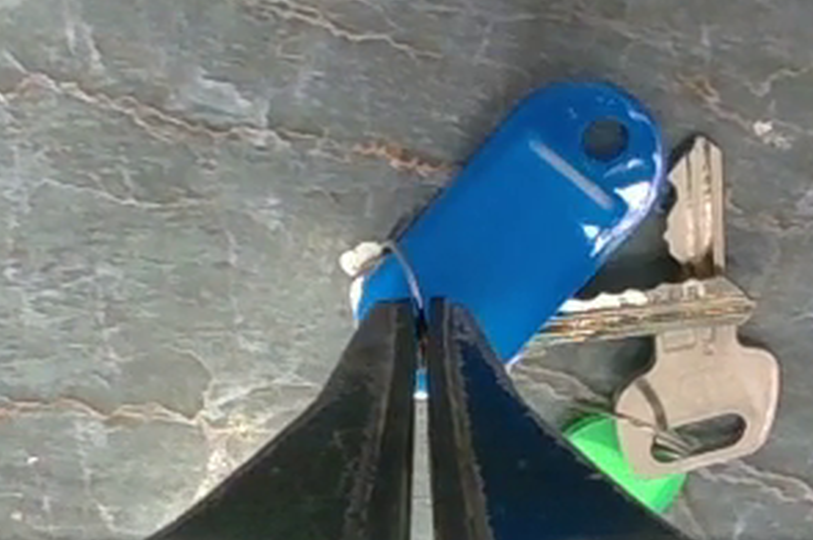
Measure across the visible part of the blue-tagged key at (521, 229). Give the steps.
True span ≈ 2.1 cm
Edges: (457, 171), (582, 284)
Span in pixels = √((582 − 457)² + (284 − 171)²) = 169 px
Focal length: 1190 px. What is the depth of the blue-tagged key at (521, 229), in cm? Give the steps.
Distance from the camera = focal length × true span ÷ span in pixels = 1190 × 2.1 ÷ 169 = 14.8 cm
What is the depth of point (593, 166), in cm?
14.6
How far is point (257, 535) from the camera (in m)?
0.079
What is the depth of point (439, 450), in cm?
10.0
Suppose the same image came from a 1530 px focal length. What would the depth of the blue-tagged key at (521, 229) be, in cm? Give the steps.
Distance from the camera = focal length × true span ÷ span in pixels = 1530 × 2.1 ÷ 169 = 19.0 cm
